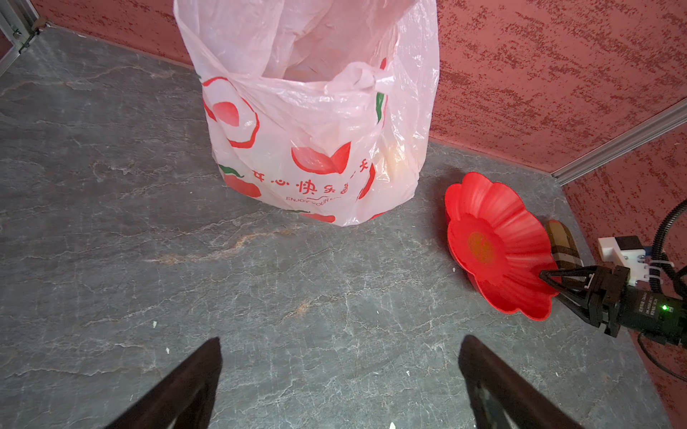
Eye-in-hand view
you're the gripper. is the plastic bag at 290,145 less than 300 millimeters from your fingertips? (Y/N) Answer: Y
